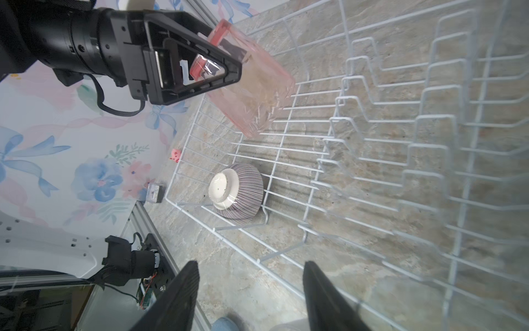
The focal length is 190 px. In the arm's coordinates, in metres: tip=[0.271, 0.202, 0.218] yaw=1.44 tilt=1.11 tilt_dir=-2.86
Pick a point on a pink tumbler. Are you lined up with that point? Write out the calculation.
Pink tumbler: at (255, 89)
Going straight down, the gripper lands at: (350, 270)
Error right in the picture: about -0.011 m
Error up in the picture: about 0.156 m
Picture right, in the arm's axes = (cos(yaw), sin(yaw)) = (cos(1.44), sin(1.44)) = (0.130, 0.991)
Picture up, in the arm's axes = (-sin(yaw), cos(yaw)) = (-0.991, 0.130)
Move = error right * picture right + error up * picture up = -0.011 * (0.130, 0.991) + 0.156 * (-0.991, 0.130) = (-0.156, 0.009) m
New position = tip + move = (0.271, 0.202) + (-0.156, 0.009) = (0.115, 0.211) m
Length of the move = sqrt((-0.156)^2 + 0.009^2) = 0.156 m
Lined up (within 0.02 m)? 0.156 >= 0.02, so no
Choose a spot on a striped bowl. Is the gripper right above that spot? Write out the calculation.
Striped bowl: at (240, 192)
Going straight down, the gripper lands at: (350, 270)
Error right in the picture: about -0.126 m
Error up in the picture: about 0.109 m
Picture right, in the arm's axes = (cos(yaw), sin(yaw)) = (cos(1.44), sin(1.44)) = (0.130, 0.991)
Picture up, in the arm's axes = (-sin(yaw), cos(yaw)) = (-0.991, 0.130)
Move = error right * picture right + error up * picture up = -0.126 * (0.130, 0.991) + 0.109 * (-0.991, 0.130) = (-0.124, -0.111) m
New position = tip + move = (0.271, 0.202) + (-0.124, -0.111) = (0.147, 0.091) m
Length of the move = sqrt((-0.124)^2 + (-0.111)^2) = 0.166 m
Lined up (within 0.02 m)? 0.166 >= 0.02, so no
